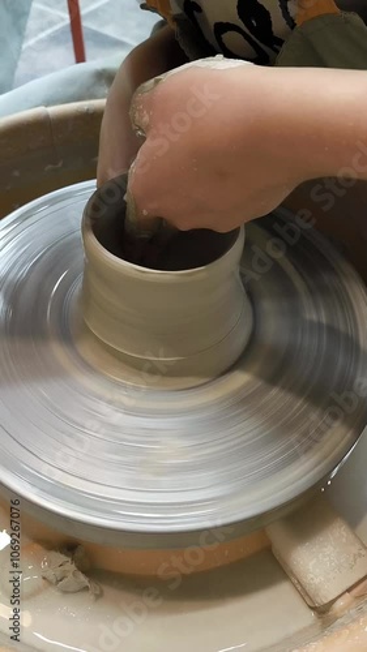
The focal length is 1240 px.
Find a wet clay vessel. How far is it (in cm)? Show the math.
Location: (163, 295)
Edges: (85, 217), (234, 360)
Size in pixels = √((234 − 85)² + (360 − 217)²) = 207 px
Real size ≈ 14.0 cm
Distance from the camera = focal length × real size / size in pixels = 1240 × 14.0 / 207 = 83.9 cm
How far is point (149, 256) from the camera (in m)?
0.871
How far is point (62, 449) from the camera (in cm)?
82.5
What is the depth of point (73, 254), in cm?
95.4
